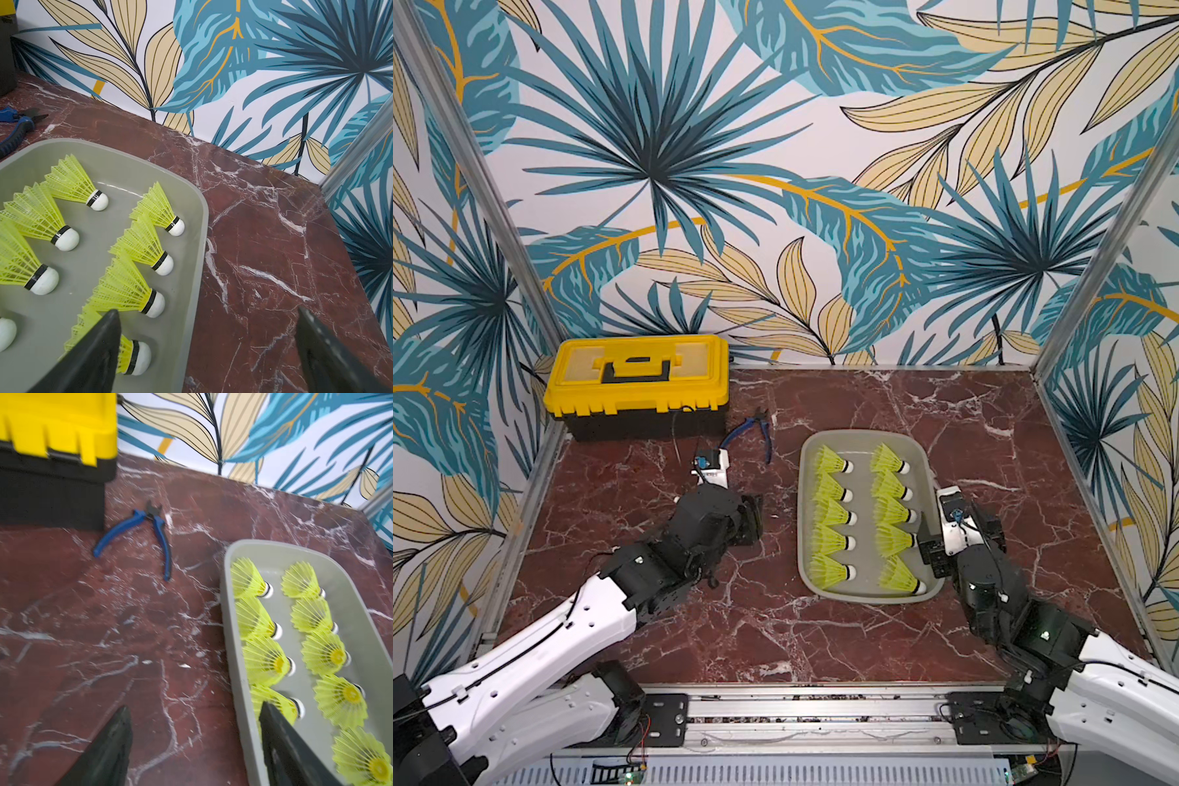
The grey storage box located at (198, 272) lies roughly 0.157 m from the fingertips.
